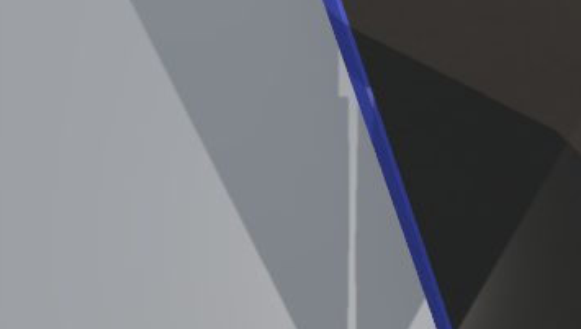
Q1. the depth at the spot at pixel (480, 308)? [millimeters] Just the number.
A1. 122

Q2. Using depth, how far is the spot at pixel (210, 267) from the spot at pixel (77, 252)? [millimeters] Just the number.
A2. 15

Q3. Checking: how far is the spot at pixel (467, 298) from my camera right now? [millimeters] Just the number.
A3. 121

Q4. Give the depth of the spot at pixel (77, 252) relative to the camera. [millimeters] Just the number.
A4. 132

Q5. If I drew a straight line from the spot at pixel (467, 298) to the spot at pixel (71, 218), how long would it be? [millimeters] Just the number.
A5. 46

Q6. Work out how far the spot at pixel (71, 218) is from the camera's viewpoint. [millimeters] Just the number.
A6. 129

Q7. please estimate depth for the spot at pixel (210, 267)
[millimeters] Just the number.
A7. 131

